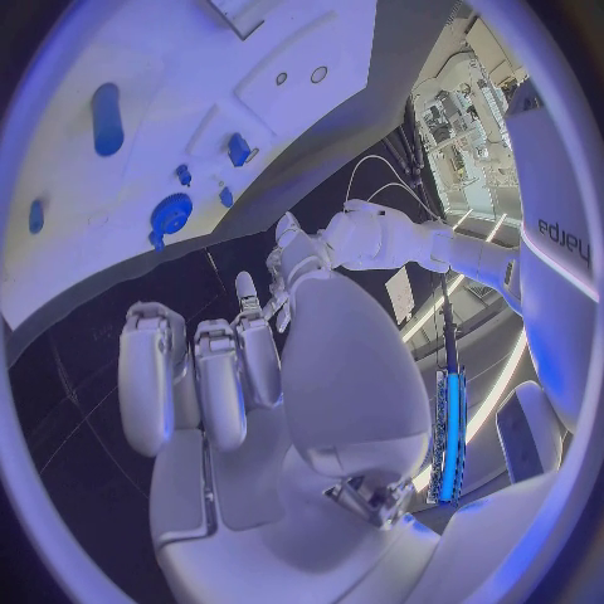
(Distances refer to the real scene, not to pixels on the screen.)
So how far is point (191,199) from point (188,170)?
5.9 cm
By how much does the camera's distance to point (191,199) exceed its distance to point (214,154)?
5.2 cm
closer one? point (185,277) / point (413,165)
Point (413,165)
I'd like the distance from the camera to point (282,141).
22.4 cm
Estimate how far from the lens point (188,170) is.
15.3 cm
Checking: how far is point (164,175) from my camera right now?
13.0 cm
